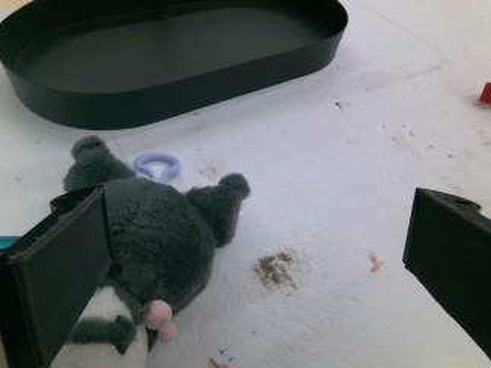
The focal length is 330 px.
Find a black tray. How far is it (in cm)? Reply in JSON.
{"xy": [117, 65], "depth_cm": 27.2}
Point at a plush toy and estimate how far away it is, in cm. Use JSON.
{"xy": [171, 226], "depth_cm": 12.7}
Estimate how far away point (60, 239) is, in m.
0.068
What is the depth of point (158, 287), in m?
0.118
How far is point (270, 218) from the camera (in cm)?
19.4
